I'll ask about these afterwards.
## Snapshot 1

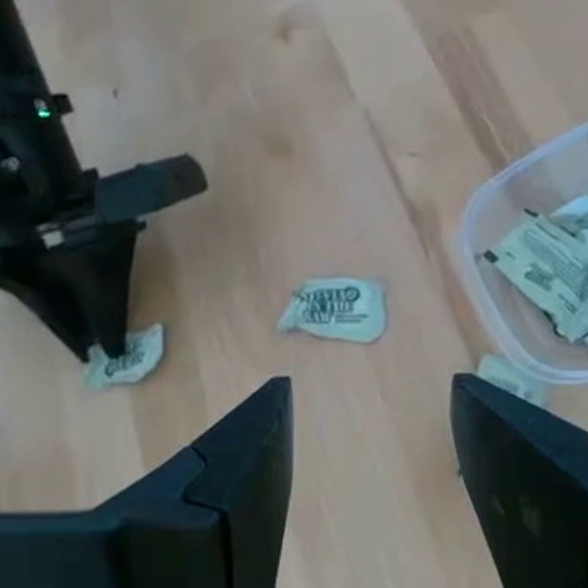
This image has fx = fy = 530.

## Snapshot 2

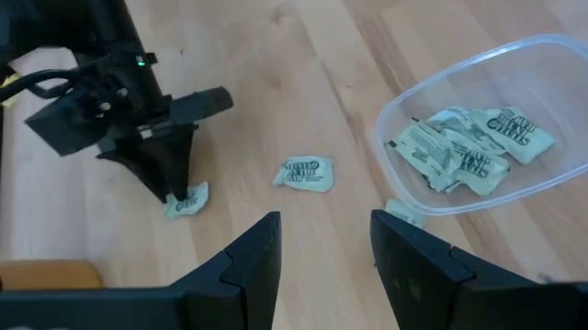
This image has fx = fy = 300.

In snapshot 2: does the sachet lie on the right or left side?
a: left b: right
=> a
